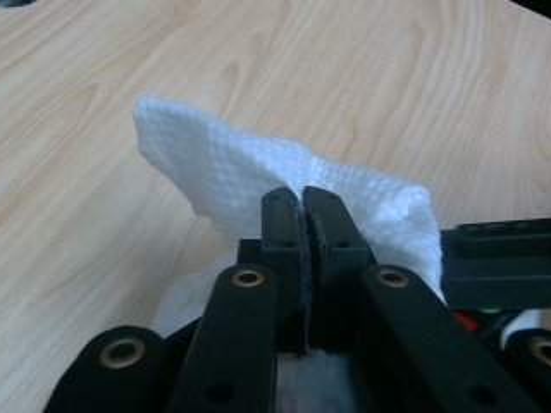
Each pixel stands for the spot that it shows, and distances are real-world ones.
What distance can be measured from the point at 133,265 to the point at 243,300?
0.14 m

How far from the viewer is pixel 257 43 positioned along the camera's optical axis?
0.27 m

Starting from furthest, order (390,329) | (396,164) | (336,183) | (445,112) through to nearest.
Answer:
(445,112) → (396,164) → (336,183) → (390,329)

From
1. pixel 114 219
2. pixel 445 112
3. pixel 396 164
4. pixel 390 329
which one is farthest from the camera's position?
pixel 445 112

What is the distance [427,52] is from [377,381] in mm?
295

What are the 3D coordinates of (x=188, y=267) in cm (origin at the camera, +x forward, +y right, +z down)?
(19.2, -4.5, 3.2)

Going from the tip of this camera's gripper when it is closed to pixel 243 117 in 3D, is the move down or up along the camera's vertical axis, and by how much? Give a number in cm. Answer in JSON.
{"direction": "up", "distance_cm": 6.4}

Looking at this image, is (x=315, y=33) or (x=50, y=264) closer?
(x=50, y=264)

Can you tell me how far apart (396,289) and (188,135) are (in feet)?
0.25

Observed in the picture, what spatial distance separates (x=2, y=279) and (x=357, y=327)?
0.583 feet

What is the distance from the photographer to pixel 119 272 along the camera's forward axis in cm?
18.5

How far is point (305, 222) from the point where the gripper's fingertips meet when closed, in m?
0.02

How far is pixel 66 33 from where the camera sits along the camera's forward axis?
244mm

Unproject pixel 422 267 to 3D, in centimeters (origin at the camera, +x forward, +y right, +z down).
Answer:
(8.0, 3.1, 1.3)

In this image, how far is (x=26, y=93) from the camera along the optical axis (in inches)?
8.63

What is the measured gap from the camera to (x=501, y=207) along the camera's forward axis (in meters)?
0.24

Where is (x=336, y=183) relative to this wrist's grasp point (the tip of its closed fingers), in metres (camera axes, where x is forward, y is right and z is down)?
(0.004, 0.013, -0.015)

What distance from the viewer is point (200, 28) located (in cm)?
26.7

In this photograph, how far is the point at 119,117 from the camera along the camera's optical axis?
22.3cm

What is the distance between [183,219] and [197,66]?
11.3 cm

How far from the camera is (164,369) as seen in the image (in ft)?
0.18

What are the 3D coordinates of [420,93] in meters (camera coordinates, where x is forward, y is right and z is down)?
(0.276, 0.106, -0.083)

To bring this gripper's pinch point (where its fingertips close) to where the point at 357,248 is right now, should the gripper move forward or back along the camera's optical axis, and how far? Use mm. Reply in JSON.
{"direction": "back", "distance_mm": 38}

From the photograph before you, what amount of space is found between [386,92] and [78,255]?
0.23 meters

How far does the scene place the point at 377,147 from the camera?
0.25 metres

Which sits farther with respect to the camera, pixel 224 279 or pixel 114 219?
pixel 114 219

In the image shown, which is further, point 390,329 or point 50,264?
point 50,264
